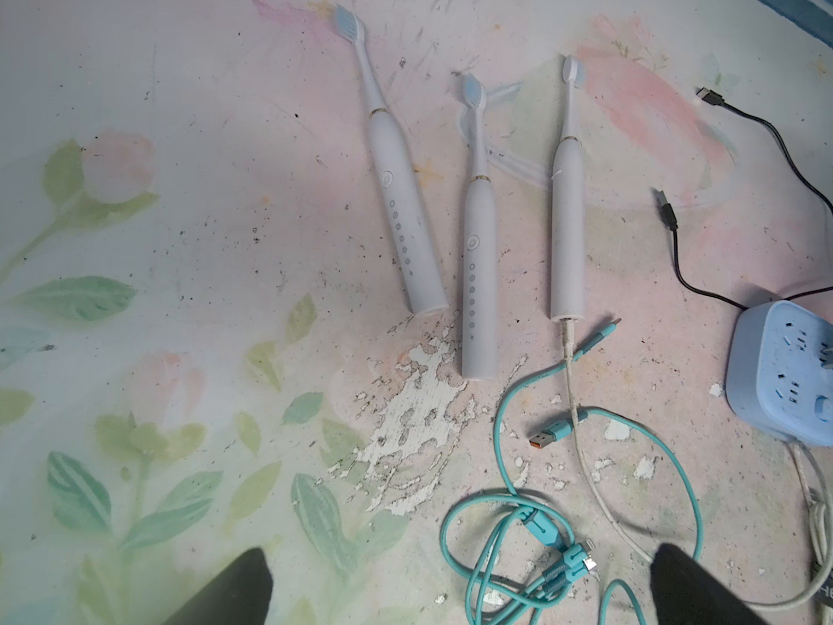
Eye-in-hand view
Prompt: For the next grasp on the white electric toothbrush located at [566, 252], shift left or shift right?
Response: Right.

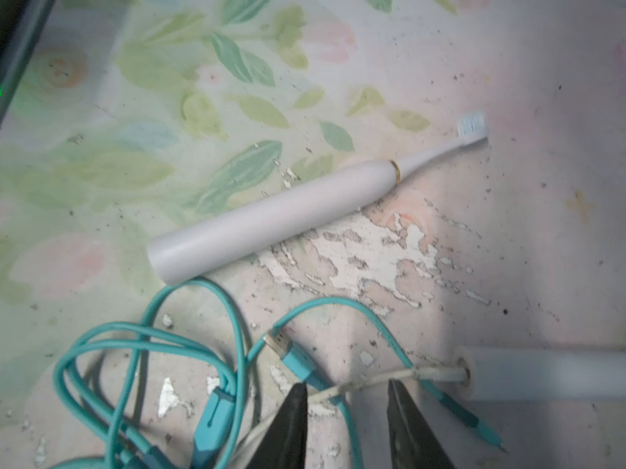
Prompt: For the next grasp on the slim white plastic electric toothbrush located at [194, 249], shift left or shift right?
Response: Left.

